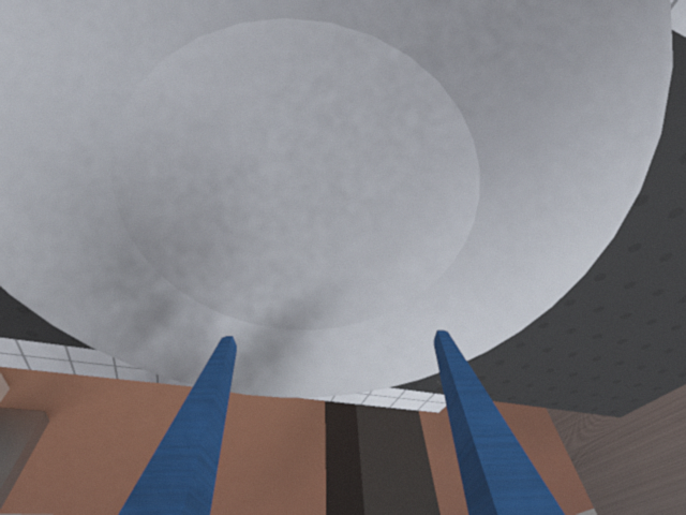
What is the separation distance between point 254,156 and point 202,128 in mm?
20

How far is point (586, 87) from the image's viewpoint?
0.11 meters

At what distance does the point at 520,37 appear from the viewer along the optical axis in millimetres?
105

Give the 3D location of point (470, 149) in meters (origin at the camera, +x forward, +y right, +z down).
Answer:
(0.136, 0.049, -0.042)

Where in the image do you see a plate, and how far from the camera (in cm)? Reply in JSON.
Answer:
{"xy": [317, 174], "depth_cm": 14.0}

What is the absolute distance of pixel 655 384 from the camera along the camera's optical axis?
0.955 feet

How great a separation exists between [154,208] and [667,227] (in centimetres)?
24.2

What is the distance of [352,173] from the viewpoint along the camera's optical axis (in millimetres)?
141

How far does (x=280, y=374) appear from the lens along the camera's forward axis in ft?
0.74

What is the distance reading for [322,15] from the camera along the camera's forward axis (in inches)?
4.11

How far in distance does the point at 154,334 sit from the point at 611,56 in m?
0.23

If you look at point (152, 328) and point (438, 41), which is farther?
point (152, 328)

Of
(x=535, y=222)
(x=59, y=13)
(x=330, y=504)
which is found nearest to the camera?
(x=59, y=13)

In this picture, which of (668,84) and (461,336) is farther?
(461,336)

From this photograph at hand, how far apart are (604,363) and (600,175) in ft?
0.64

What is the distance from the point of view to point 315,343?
8.45 inches

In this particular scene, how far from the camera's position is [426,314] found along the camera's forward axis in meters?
0.20

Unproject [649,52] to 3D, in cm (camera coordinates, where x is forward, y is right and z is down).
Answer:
(10.4, 9.1, -6.1)
